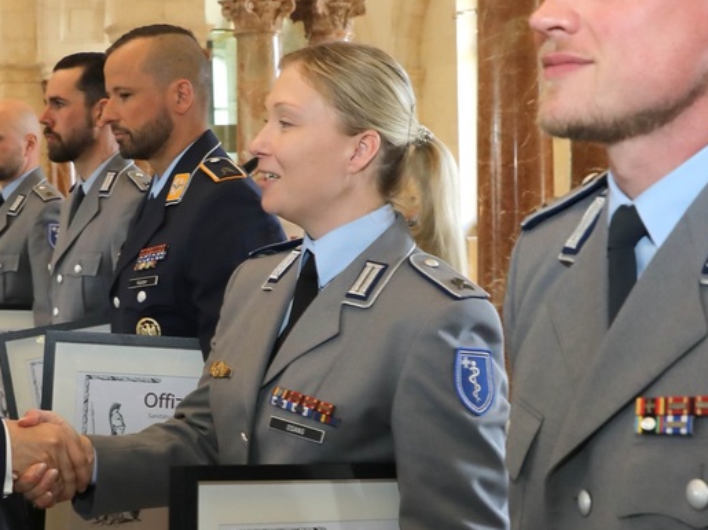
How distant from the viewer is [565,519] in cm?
122

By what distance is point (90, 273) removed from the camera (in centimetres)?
375

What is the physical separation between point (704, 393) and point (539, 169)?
16.6 feet

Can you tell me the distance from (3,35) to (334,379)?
13.1 m

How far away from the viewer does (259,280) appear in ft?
7.03

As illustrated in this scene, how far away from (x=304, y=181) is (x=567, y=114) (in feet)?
2.81

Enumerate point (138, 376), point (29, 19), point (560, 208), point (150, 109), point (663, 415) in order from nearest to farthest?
point (663, 415) → point (560, 208) → point (138, 376) → point (150, 109) → point (29, 19)

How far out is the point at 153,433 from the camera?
7.03ft

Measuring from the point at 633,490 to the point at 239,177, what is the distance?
207 centimetres

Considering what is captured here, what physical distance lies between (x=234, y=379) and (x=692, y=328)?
101 cm

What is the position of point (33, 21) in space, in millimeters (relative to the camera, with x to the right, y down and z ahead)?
(-3864, -2934, 14055)

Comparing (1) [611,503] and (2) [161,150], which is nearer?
(1) [611,503]

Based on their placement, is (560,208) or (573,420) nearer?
(573,420)

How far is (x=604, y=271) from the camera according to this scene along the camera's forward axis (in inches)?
50.1

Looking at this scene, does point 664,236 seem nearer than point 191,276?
Yes

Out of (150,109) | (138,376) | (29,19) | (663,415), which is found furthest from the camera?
(29,19)

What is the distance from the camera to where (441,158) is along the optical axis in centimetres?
211

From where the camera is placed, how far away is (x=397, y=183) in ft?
6.78

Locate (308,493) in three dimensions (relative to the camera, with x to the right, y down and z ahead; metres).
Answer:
(-0.06, 0.32, 1.61)

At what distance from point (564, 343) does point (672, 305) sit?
155mm

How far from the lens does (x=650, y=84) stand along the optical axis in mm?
1182

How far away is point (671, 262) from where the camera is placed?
3.85 ft

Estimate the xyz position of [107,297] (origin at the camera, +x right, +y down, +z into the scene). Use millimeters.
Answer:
(-752, 99, 3527)
